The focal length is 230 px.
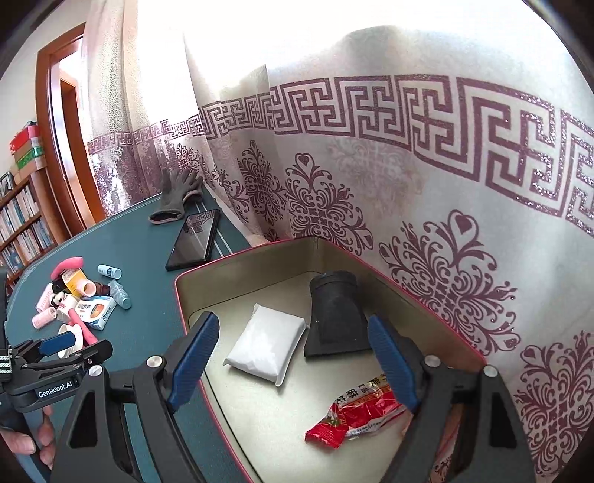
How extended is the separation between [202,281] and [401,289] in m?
0.20

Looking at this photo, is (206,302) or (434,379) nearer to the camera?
(434,379)

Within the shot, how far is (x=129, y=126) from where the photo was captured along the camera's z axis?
51.1 centimetres

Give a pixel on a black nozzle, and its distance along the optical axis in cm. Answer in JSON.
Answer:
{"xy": [336, 316], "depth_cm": 19.9}

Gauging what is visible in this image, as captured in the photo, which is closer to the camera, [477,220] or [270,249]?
[477,220]

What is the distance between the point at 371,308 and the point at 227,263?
161mm

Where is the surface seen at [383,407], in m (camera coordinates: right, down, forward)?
(0.066, 0.111, 0.128)

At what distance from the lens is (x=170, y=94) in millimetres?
499

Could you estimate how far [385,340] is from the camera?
90 mm

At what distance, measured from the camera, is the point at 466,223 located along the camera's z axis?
3.80 inches

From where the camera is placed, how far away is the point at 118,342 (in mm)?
218

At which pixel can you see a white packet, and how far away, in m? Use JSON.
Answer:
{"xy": [266, 343], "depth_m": 0.189}

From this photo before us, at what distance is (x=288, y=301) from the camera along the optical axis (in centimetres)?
26.1

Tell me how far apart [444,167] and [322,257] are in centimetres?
19.9

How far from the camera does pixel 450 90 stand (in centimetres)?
6.3

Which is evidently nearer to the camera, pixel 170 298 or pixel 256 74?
pixel 256 74

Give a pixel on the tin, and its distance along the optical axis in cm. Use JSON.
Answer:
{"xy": [208, 273], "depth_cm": 22.4}

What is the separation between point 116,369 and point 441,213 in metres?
0.35

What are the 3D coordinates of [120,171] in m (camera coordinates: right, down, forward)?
(-0.535, -0.256, 0.523)

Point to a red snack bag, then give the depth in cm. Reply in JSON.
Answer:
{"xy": [356, 411], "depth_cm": 12.9}

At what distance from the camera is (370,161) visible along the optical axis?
0.502 ft
